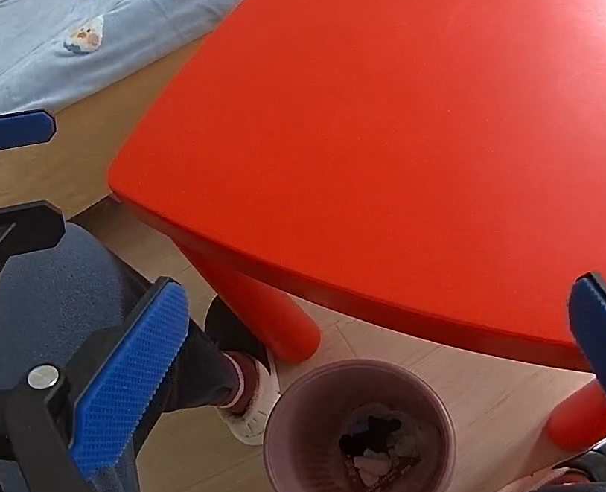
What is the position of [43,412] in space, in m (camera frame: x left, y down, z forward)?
(0.048, 0.032, 0.070)

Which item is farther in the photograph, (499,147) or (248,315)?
(248,315)

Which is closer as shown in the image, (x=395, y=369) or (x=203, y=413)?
(x=395, y=369)

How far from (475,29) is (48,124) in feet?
1.096

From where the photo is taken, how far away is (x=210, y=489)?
67.8cm

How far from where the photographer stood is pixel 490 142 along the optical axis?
0.911 feet

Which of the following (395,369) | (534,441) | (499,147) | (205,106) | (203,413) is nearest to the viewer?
(499,147)

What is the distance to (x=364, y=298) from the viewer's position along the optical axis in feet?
0.844

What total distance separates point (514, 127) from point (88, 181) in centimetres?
78.4

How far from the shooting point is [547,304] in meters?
0.217

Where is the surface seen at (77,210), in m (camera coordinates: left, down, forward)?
(0.468, -0.052, 0.865)

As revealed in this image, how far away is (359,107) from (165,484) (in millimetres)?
707

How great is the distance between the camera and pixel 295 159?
323 mm

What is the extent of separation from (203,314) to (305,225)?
0.609m

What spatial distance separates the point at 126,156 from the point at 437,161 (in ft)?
0.879

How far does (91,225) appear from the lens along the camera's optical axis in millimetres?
1052

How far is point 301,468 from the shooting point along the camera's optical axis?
0.541 metres

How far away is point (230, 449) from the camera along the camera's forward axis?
2.309ft

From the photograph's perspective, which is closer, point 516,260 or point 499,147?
point 516,260

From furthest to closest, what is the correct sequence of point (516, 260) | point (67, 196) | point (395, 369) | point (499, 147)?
point (67, 196) → point (395, 369) → point (499, 147) → point (516, 260)

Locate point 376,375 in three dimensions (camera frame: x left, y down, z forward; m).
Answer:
(-0.082, 0.156, 0.527)

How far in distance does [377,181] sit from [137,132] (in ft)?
0.777

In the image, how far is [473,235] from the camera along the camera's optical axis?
25.2cm
